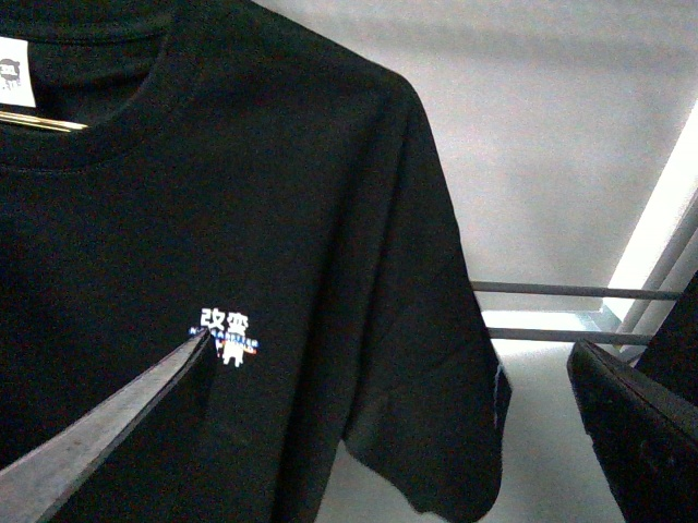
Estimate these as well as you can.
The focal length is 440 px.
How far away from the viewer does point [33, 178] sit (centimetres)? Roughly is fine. Estimated at 23 cm.
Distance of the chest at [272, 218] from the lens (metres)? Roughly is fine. Estimated at 0.25 m.
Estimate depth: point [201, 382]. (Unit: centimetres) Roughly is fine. 9 cm or so.
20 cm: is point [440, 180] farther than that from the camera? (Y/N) Y
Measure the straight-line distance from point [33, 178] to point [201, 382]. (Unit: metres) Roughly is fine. ~0.20 m
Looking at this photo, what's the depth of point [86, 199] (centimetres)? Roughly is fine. Maybe 23 cm.
